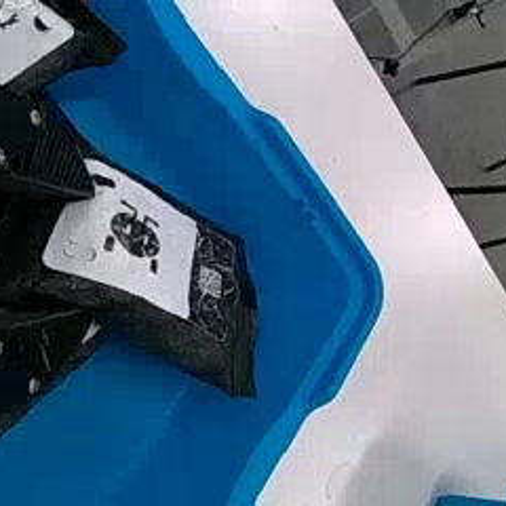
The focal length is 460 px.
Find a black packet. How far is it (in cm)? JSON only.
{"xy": [192, 323], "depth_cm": 21.3}
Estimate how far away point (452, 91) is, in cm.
182.1
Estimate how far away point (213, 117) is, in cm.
21.5
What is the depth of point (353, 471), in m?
0.331
